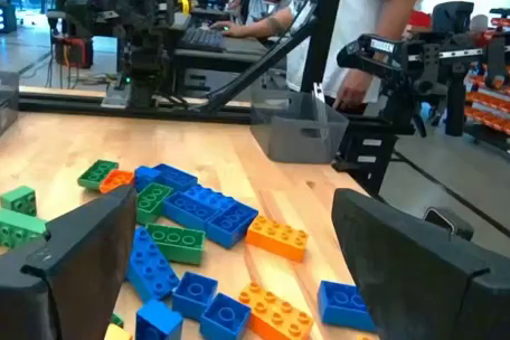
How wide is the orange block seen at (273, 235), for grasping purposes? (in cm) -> Close to 3.4 centimeters.
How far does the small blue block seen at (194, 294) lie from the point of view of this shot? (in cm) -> It's roughly 31.9 centimeters from the lens.
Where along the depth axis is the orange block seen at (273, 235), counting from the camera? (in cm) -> 41.0 centimeters, roughly.
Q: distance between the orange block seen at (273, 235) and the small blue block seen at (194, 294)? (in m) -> About 0.129 meters apart.
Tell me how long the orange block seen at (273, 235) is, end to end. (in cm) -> It measures roughly 6.4 centimeters.
